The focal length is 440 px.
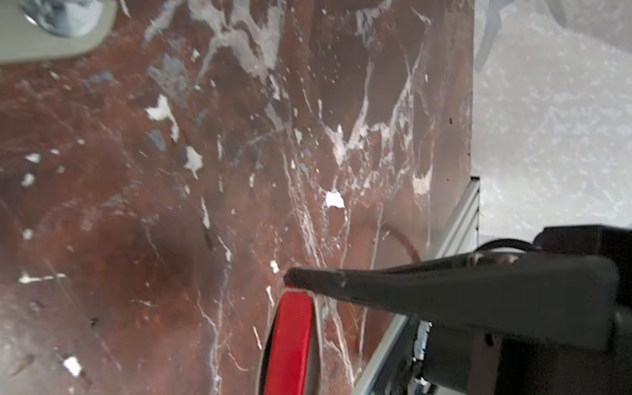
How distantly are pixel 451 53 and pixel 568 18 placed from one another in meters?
0.185

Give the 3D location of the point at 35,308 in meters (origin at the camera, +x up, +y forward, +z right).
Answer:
(-0.031, 0.119, -0.083)

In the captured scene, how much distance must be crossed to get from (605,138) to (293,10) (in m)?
0.542

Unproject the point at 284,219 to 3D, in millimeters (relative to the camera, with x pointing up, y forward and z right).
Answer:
(-11, 238, -18)

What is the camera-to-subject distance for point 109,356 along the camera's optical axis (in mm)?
144

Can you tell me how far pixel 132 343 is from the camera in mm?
152

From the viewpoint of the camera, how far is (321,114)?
10.46 inches

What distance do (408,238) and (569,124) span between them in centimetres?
33.4

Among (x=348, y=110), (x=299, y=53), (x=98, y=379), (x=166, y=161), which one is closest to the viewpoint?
(x=98, y=379)

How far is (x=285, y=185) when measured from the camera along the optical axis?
0.777ft

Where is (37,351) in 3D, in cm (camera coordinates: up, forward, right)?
(-4.3, 12.1, -8.4)

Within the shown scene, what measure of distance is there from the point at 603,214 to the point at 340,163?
0.517 metres

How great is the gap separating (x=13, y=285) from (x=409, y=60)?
35.0cm

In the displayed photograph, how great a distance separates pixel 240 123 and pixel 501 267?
12.3 cm

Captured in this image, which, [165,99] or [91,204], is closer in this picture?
[91,204]

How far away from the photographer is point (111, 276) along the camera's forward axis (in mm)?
142

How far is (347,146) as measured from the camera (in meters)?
0.301

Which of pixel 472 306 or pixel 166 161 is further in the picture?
pixel 166 161

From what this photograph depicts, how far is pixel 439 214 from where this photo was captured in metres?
0.525

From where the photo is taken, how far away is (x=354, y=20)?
0.293 m

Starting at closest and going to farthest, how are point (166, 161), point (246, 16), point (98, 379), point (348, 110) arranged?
point (98, 379) → point (166, 161) → point (246, 16) → point (348, 110)

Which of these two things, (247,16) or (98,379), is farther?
(247,16)

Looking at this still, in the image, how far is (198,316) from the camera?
18.4cm
